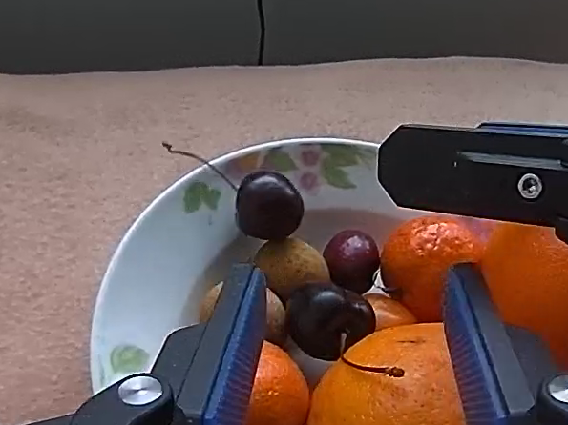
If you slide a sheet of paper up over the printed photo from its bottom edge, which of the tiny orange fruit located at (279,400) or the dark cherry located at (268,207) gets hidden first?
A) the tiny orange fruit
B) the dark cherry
A)
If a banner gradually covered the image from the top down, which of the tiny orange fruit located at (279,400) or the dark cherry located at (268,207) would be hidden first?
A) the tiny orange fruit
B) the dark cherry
B)
